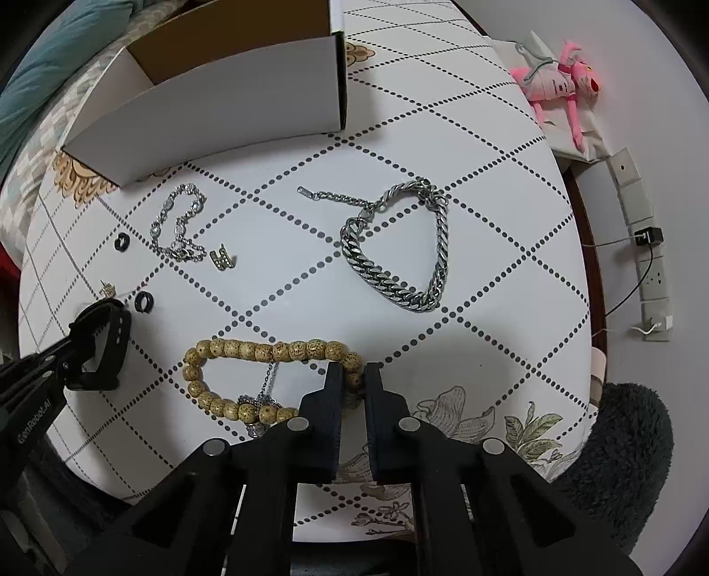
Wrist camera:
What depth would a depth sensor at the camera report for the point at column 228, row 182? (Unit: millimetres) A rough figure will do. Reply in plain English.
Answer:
138 mm or so.
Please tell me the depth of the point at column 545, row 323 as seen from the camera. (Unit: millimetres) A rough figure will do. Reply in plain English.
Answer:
Roughly 130 mm.
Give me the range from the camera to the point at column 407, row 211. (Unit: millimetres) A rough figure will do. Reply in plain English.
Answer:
It's 136 mm away.
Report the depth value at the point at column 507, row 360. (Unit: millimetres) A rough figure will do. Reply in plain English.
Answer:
The point at column 507, row 360 sits about 129 mm away.
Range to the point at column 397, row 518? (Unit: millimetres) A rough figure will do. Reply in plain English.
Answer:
Roughly 118 mm.
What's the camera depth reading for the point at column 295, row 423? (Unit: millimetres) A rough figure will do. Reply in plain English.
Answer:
Somewhere near 80 mm.
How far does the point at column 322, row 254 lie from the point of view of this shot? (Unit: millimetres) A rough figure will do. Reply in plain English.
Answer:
The depth is 134 mm.
